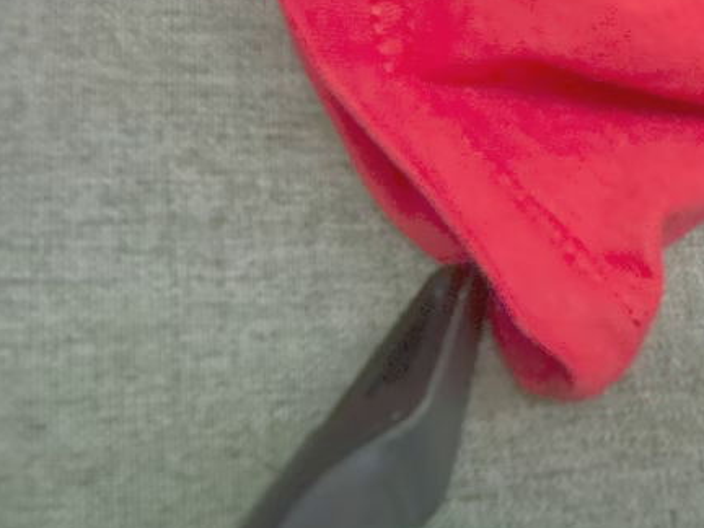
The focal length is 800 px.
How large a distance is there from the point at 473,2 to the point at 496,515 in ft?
0.215

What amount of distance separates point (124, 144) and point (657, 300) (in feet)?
0.223

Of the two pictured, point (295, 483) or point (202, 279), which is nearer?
point (295, 483)

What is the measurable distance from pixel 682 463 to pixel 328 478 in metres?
0.050

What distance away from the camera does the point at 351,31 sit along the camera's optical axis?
0.342 feet

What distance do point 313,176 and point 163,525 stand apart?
0.043 meters

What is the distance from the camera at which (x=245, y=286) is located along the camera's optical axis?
4.07 inches

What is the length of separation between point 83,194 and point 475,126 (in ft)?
0.153

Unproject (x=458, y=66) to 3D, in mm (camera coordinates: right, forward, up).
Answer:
(14, 105, 26)

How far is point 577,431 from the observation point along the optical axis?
0.327 feet

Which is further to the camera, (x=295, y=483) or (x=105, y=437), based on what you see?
(x=105, y=437)

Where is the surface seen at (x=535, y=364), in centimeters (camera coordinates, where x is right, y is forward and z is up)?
(2.3, 9.9, -1.3)

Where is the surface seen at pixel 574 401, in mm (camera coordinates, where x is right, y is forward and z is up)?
(28, 100, -18)

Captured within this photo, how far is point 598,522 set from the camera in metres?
0.098

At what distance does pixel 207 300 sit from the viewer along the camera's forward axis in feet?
0.337

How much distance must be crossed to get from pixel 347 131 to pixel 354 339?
0.085 ft

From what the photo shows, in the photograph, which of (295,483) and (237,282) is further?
(237,282)

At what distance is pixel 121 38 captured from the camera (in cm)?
11.0

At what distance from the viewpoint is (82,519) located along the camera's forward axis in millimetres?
98

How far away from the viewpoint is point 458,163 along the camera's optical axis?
0.335 ft

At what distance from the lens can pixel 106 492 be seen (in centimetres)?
9.9
